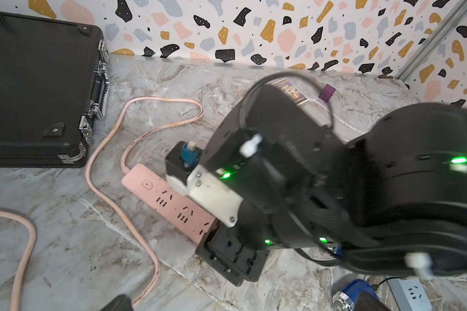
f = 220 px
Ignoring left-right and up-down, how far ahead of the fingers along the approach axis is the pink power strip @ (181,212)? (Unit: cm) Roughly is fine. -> 22 cm along the approach axis.
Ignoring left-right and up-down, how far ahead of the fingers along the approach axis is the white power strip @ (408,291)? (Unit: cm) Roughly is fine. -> 19 cm along the approach axis.
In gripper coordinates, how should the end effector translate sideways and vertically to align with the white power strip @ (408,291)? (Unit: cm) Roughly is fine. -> Go 28 cm right and 24 cm down.
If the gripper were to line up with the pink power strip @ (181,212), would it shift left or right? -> Left.
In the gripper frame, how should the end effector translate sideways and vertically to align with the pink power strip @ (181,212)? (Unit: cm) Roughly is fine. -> Shift 9 cm left and 11 cm down.
